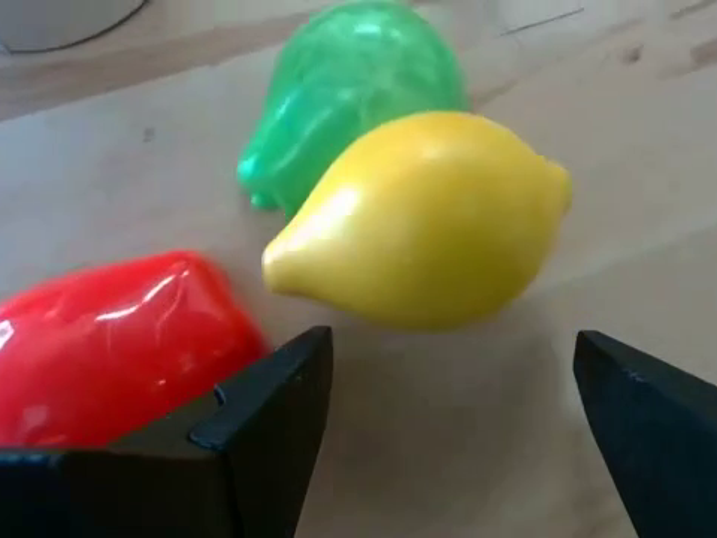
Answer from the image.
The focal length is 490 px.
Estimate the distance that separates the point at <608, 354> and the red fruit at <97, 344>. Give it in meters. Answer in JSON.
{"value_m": 0.095}
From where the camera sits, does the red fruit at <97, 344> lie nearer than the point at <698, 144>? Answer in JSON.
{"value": true}
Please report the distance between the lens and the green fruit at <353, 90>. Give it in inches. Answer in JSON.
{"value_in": 4.4}
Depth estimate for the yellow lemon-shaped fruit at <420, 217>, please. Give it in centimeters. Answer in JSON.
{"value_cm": 8.0}
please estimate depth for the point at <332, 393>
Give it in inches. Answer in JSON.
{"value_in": 4.5}
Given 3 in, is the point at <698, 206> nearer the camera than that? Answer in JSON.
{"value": false}
